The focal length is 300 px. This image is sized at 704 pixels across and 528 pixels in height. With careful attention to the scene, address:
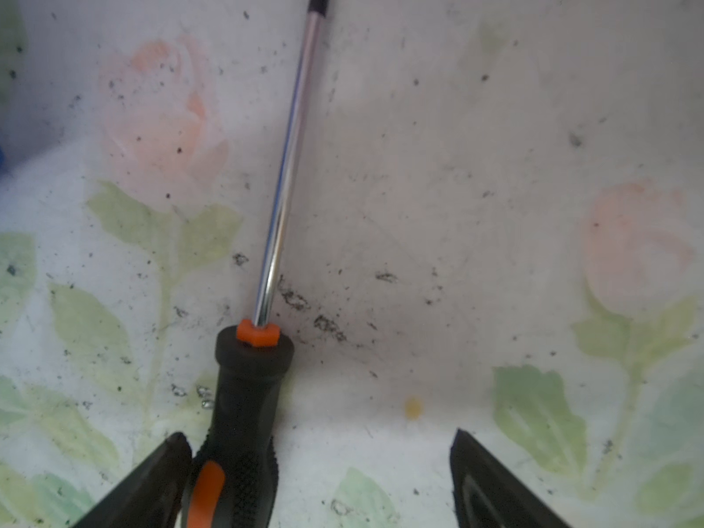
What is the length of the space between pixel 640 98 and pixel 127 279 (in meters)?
0.169

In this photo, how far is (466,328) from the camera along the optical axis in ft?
0.351

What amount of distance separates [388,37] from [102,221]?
10.6cm

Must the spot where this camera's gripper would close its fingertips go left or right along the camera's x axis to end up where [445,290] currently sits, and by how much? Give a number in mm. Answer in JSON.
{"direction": "right", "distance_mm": 42}

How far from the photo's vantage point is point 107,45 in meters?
0.083

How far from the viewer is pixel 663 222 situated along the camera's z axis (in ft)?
0.339

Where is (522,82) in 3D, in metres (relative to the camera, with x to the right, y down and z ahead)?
(0.048, -0.049, 0.093)

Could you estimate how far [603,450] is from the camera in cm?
11.9

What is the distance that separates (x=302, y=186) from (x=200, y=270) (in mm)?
44

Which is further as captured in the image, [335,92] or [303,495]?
[303,495]

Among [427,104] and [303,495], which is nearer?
[427,104]

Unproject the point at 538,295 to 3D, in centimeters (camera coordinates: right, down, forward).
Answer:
(6.1, 1.0, 10.6)

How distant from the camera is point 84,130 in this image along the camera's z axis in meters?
0.087

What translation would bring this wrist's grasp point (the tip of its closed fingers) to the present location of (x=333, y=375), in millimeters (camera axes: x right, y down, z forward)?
(4, -15, 16)

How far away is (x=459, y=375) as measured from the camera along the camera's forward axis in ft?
0.362

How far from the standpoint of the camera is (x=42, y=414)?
0.344ft

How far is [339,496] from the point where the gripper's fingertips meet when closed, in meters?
0.045

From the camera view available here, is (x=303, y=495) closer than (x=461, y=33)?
No

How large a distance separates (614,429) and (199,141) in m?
0.173

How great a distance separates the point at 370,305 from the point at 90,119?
0.106 m

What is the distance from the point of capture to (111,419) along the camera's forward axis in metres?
0.107

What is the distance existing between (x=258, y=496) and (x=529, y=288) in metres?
0.108

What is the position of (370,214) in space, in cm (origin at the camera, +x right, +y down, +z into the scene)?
(0.5, -1.5, 9.8)

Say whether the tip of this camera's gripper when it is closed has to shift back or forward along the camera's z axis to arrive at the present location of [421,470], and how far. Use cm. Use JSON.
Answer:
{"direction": "forward", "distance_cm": 2.6}

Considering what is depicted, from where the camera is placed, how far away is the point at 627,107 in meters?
0.096
